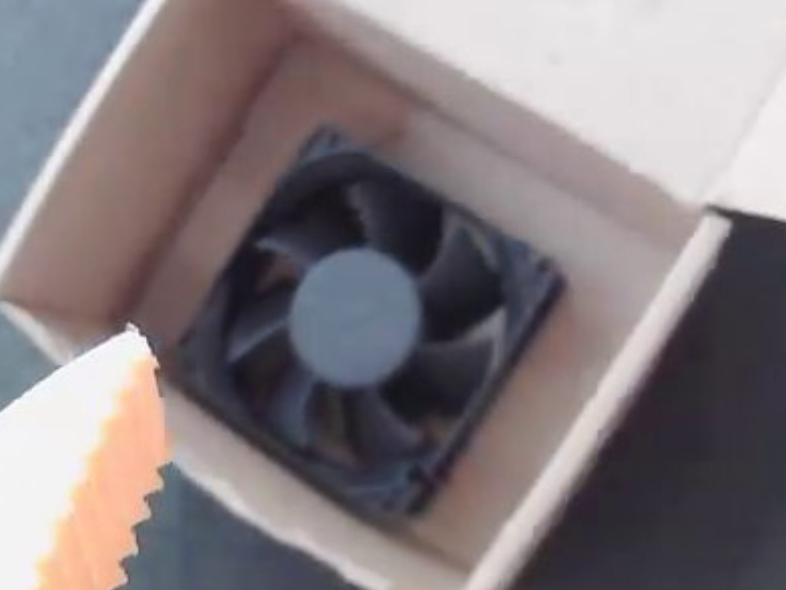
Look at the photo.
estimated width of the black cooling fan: 9.4 cm
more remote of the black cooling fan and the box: The black cooling fan
